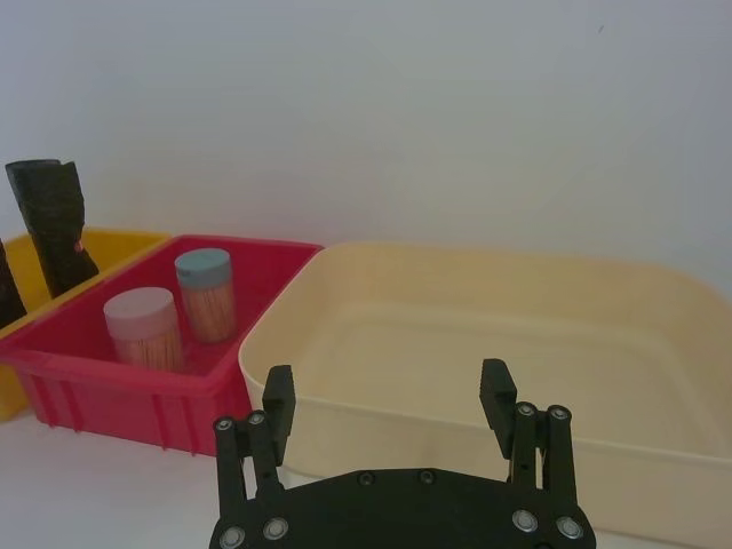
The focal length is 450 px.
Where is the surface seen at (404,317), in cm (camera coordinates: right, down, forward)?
(3.8, 4.5, 47.4)

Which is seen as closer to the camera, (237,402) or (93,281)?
(237,402)

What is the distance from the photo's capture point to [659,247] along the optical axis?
422mm

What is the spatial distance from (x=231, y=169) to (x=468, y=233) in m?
0.287

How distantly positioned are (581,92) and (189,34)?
15.80 inches

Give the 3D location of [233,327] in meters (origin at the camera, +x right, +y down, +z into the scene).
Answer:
(-0.131, 0.052, 0.439)

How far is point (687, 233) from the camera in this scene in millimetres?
410

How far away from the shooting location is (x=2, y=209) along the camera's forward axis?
0.625 meters

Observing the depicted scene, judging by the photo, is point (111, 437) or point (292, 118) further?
point (292, 118)

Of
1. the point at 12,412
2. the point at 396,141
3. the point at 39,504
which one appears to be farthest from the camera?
the point at 396,141

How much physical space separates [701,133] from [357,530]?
43.1cm

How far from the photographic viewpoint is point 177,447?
32.5cm

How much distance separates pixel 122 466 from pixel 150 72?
422 mm

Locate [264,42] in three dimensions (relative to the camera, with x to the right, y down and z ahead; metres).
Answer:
(-0.106, -0.239, 0.459)

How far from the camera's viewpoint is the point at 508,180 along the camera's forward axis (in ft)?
1.451

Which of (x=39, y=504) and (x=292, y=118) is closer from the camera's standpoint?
(x=39, y=504)

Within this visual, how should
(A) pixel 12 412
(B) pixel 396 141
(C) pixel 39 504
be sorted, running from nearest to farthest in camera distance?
1. (C) pixel 39 504
2. (A) pixel 12 412
3. (B) pixel 396 141

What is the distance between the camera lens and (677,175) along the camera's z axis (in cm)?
39.3

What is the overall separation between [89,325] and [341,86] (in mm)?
323

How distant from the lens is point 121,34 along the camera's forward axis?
492mm

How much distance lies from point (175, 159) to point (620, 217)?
0.500 metres

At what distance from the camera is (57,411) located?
0.340 metres

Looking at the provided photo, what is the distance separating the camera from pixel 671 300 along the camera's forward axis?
1.310ft
